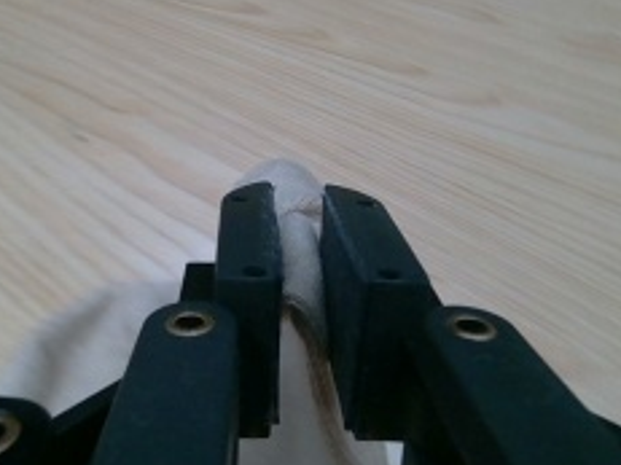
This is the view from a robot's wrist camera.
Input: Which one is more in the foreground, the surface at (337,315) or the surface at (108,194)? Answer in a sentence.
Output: The surface at (337,315) is closer.
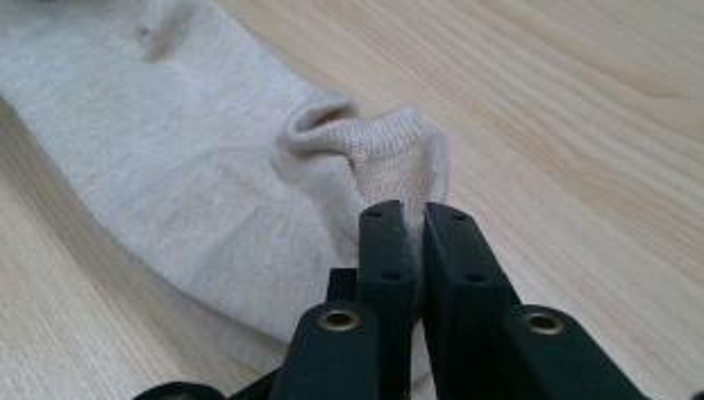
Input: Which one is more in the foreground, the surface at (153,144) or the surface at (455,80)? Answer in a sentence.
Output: The surface at (153,144) is closer.
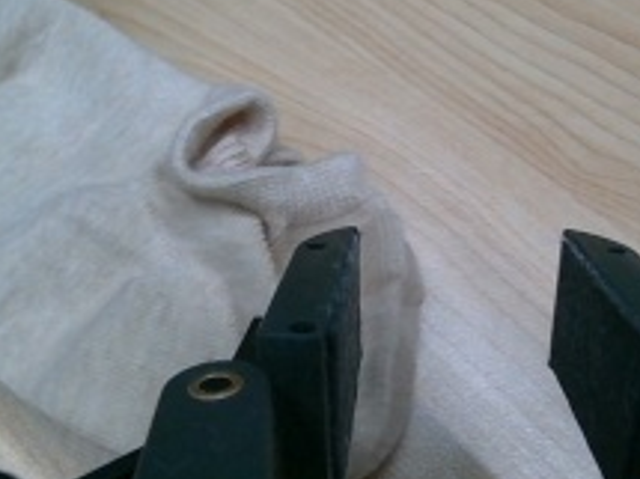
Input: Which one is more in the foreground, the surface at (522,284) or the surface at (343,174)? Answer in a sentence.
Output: The surface at (343,174) is closer.
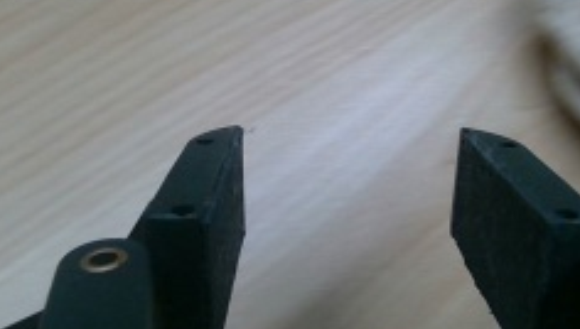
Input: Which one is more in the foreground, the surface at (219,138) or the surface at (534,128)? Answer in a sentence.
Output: The surface at (219,138) is closer.
